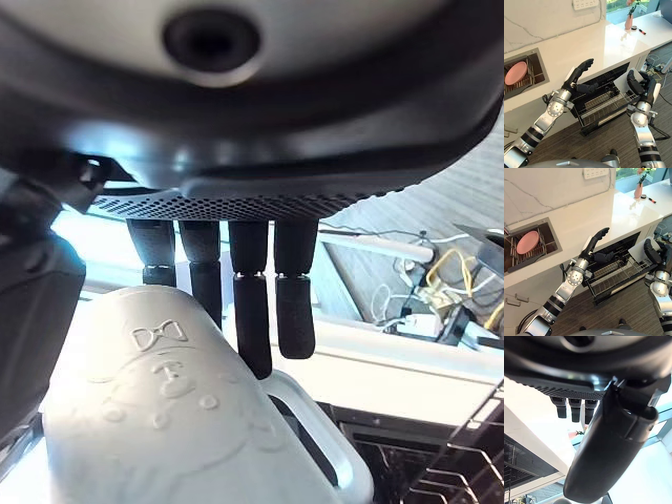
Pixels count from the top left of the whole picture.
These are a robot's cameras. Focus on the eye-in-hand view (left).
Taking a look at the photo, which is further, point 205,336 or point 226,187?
point 205,336

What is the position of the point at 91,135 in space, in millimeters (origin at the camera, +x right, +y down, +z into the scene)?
(-27, -19, 52)

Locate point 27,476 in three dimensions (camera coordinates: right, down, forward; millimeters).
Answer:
(-82, 82, 108)

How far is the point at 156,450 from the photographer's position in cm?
6.6

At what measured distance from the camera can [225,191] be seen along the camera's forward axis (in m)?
0.066

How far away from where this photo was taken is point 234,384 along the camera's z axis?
84 mm

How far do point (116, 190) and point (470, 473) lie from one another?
1.476 feet

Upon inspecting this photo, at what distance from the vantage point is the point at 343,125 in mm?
53

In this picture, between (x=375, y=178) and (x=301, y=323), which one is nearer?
(x=375, y=178)

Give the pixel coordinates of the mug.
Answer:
[186,419]

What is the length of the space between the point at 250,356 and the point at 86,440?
71 mm

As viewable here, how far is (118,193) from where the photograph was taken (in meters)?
0.080

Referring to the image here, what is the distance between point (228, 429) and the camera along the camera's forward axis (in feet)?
0.236

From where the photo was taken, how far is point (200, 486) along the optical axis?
0.062 meters

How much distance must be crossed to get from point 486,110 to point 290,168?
35mm

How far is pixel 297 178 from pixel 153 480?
2.67 inches

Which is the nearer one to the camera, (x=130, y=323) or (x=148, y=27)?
(x=148, y=27)

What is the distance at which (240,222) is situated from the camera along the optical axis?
12.2 centimetres
